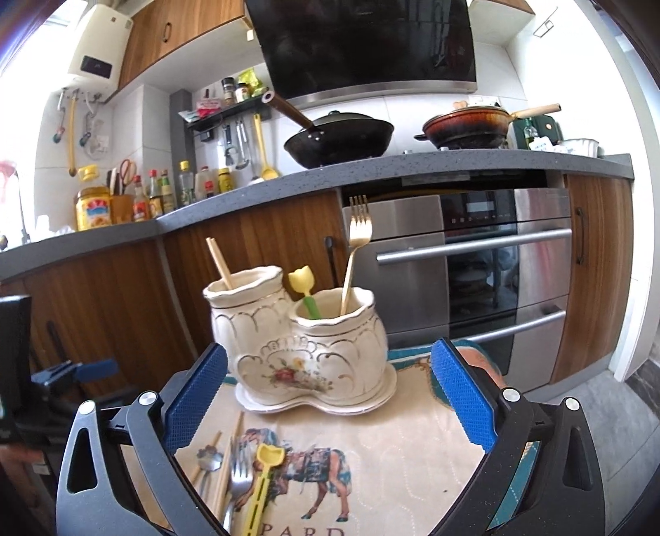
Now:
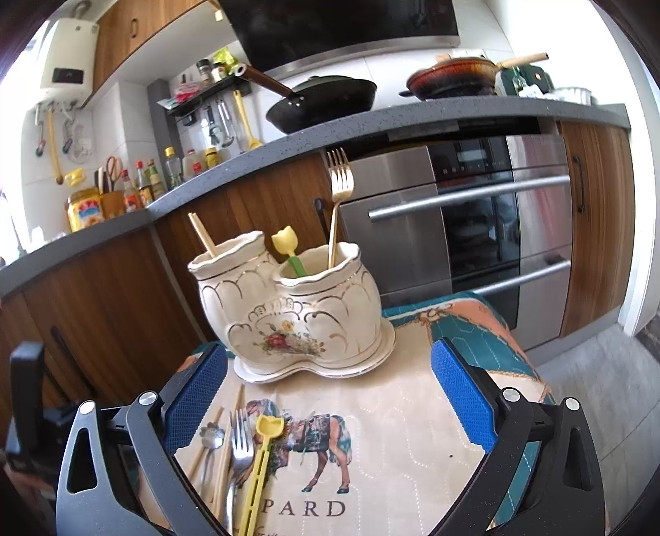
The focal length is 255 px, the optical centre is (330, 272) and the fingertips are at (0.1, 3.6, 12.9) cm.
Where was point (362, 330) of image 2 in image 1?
[369, 372]
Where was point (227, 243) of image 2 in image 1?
[242, 273]
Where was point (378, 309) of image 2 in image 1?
[385, 353]
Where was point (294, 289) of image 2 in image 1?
[311, 329]
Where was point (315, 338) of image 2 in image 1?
[324, 376]
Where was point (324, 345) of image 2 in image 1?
[333, 384]
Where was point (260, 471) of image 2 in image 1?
[260, 497]
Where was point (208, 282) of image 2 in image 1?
[223, 311]
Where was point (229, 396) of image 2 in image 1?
[228, 421]
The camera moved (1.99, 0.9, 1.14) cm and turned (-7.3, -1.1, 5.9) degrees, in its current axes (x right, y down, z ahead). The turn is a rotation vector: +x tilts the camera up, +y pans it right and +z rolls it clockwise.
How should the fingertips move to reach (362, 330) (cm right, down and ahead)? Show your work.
Match in image 1: (369, 372)
Lens distortion: too large to triangulate
Estimated depth: about 21.1 cm
Right of the camera = (x - centre x) * depth / focal length = (362 - 330) * 21.1 / 255 = 2.6 cm
Down from the camera = (y - centre y) * depth / focal length = (330 - 272) * 21.1 / 255 = 4.8 cm
From the fingertips = (right, down, depth) - fingertips = (2.6, 4.8, 21.1) - (0.1, 3.6, 12.9) = (2.5, 1.2, 8.2) cm
Between the fingers? no
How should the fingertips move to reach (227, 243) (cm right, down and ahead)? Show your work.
Match in image 1: (242, 273)
Lens distortion: too large to triangulate
Estimated depth: about 27.2 cm
Right of the camera: about -11.8 cm
Down from the camera: about -3.3 cm
From the fingertips = (right, down, depth) - fingertips = (-11.8, -3.3, 27.2) - (0.1, 3.6, 12.9) = (-11.9, -6.9, 14.3) cm
Between the fingers? no
